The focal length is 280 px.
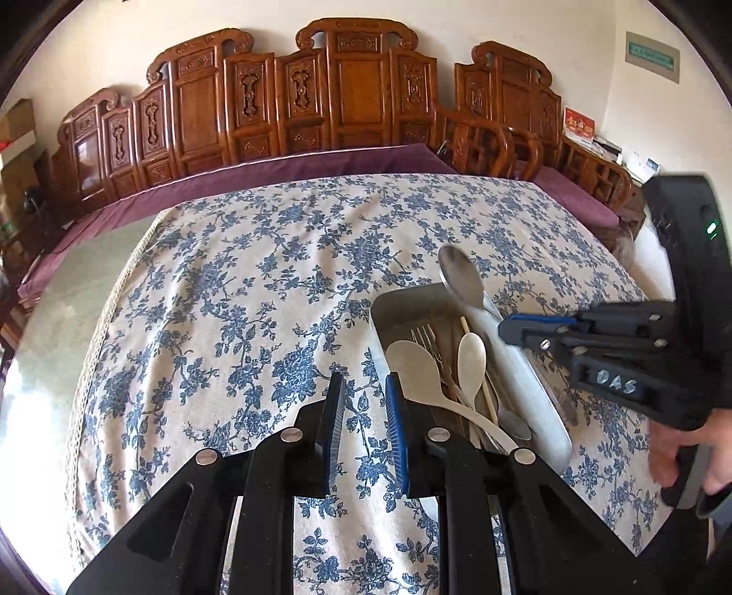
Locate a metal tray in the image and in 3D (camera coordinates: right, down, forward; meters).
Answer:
(388, 305), at (0.022, -0.006, 0.271)

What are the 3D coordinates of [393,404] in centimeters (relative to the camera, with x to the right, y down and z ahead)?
(1.0, 3.4, 10.0)

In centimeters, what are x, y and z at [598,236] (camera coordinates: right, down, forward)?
(99.4, -31.8, 86.1)

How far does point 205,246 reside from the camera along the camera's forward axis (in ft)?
1.32

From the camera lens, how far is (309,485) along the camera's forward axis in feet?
0.21

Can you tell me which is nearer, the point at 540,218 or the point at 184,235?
the point at 184,235

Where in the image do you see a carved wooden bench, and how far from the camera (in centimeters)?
(320, 100), 92.5 centimeters

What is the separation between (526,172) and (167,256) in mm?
995

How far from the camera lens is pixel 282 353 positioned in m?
0.28

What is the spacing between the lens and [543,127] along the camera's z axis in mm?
1070

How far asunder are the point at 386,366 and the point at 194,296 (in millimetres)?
280

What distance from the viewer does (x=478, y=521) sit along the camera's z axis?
0.150ft

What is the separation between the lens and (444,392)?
25.3 centimetres

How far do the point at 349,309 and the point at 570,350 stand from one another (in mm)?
229

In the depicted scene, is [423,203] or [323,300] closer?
[323,300]

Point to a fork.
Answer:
(425,338)

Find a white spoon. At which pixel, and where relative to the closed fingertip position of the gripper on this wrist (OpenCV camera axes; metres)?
(470, 354), offset (0.103, 0.007, 0.128)

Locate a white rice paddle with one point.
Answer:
(414,361)

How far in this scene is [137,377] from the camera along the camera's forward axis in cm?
24.4

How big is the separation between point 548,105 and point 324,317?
1704 millimetres

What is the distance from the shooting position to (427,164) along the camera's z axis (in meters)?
0.93

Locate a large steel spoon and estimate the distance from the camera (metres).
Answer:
(460, 274), 0.190 metres
